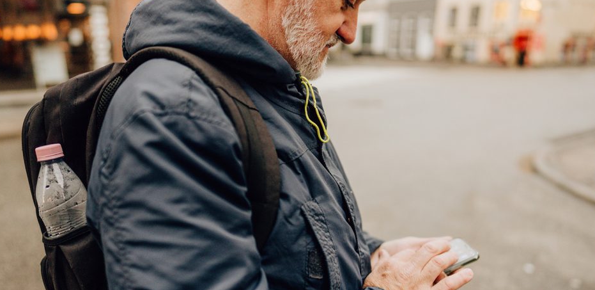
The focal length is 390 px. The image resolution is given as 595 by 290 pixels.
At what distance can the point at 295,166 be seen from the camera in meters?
1.08

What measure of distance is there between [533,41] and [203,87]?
96.4 ft

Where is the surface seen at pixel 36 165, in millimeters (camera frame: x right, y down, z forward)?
(-754, 59, 1114)

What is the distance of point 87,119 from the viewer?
109 cm

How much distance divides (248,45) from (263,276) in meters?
0.58

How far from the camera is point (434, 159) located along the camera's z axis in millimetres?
6441

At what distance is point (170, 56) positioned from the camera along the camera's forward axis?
0.93 metres

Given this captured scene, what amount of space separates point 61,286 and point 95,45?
42.2 ft

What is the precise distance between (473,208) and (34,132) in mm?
4559

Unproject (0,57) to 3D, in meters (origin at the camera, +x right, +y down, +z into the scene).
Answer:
(-8.77, -2.58, 11.37)

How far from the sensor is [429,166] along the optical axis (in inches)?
241

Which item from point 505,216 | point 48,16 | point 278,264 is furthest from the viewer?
point 48,16

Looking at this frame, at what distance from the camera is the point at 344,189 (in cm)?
125

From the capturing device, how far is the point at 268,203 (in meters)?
0.95

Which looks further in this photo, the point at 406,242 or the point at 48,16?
the point at 48,16

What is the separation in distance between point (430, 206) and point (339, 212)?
3.81 metres

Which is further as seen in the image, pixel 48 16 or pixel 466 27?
pixel 466 27

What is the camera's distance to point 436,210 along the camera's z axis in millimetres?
4532

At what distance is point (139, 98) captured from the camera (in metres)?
0.84

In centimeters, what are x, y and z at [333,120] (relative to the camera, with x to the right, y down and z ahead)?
(86, -59, 930)

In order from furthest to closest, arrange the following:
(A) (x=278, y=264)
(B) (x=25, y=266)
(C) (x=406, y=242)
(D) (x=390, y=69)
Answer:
(D) (x=390, y=69), (B) (x=25, y=266), (C) (x=406, y=242), (A) (x=278, y=264)

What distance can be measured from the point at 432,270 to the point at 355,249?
10.4 inches

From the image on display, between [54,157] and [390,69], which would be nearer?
[54,157]
